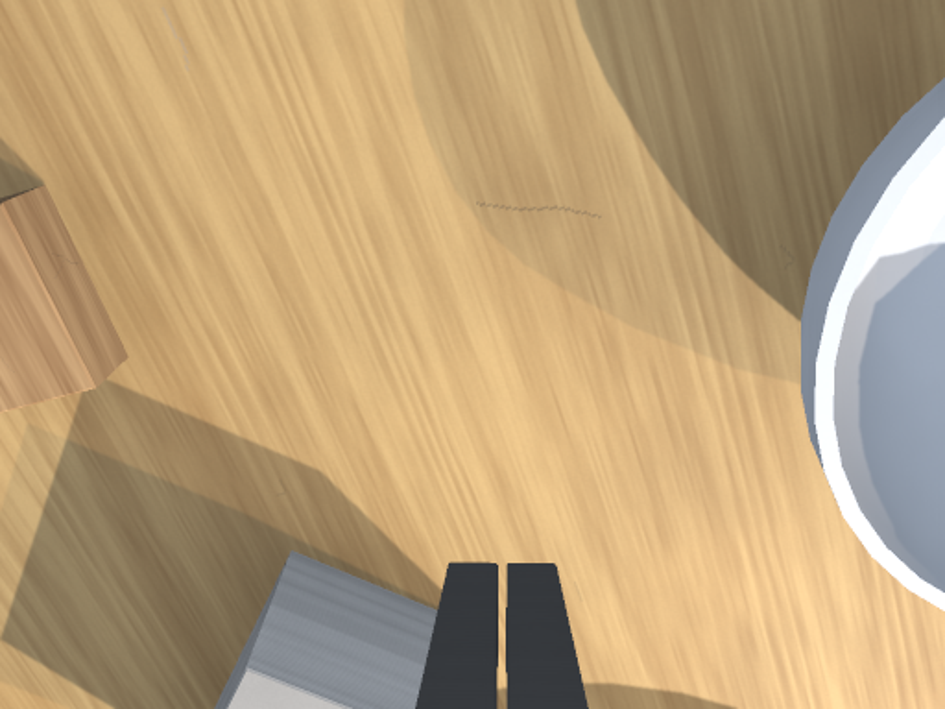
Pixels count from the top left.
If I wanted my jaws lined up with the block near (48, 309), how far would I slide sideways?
3.7 in left
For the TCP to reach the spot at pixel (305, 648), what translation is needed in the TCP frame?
1.7 in left, 2.6 in down, 2.7 in forward
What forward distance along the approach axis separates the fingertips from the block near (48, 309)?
3.1 in
